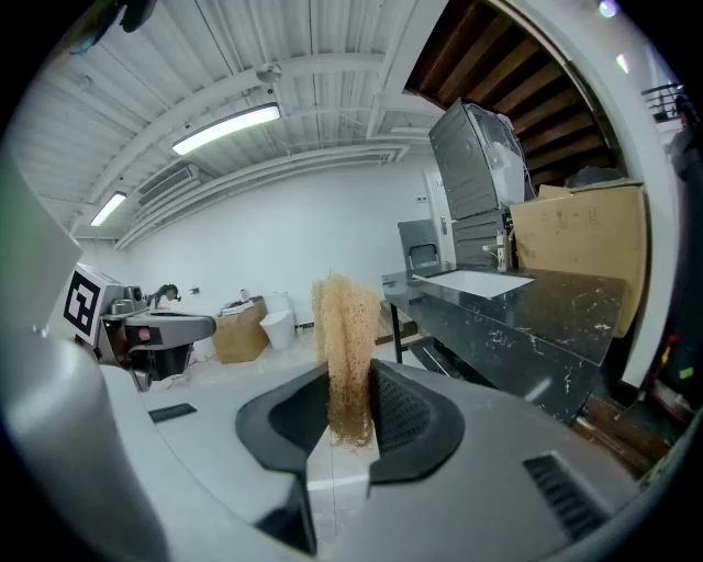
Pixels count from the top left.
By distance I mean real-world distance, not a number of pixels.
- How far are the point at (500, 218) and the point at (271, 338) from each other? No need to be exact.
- 2.7 m
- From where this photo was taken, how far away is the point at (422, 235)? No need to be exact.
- 2.5 m
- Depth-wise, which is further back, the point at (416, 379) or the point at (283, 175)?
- the point at (283, 175)
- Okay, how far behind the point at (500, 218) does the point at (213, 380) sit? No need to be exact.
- 0.7 m
